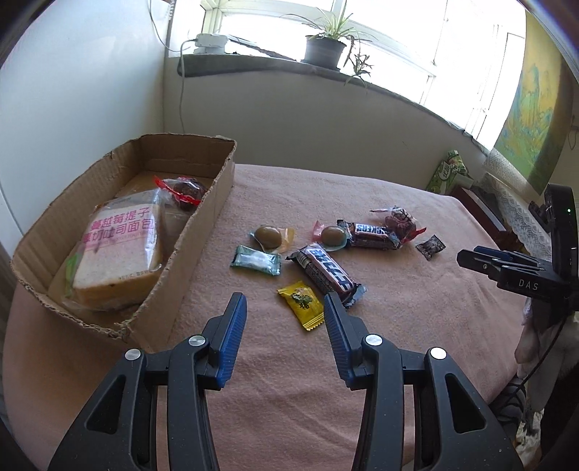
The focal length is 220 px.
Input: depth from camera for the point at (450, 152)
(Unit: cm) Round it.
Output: 78 centimeters.
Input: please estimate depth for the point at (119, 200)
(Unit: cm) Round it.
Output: 17 centimeters.
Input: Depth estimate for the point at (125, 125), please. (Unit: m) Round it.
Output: 0.37 meters.
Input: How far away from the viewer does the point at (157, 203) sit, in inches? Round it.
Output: 7 inches.
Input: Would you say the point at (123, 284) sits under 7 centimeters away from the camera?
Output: No.
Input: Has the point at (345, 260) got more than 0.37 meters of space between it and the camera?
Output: No.
